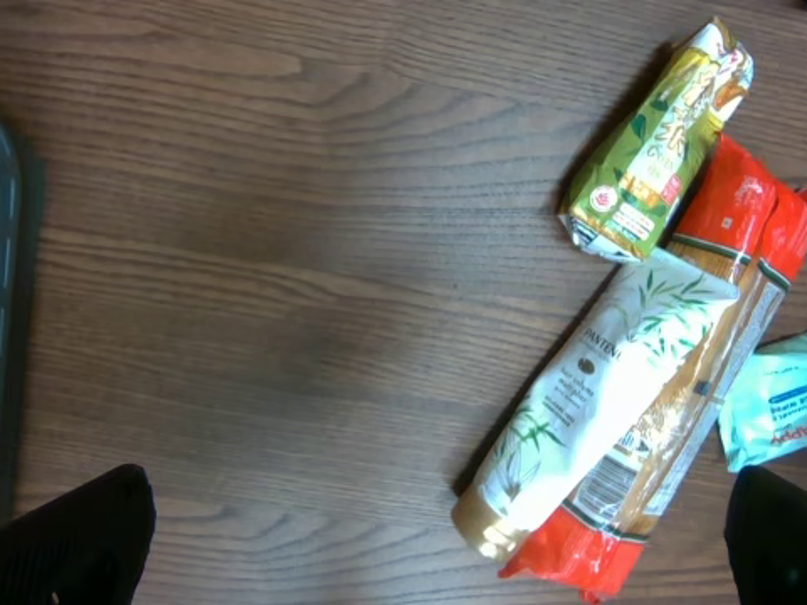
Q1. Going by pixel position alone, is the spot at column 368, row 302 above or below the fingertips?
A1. above

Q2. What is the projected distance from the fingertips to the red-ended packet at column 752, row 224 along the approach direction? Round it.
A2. around 9 in

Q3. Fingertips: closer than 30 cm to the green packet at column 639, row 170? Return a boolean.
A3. true

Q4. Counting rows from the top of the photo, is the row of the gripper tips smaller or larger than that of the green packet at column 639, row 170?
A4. larger

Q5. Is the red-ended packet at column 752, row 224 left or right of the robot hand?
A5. right

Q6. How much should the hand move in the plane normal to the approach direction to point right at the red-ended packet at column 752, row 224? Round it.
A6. right: 7 in, down: 1 in

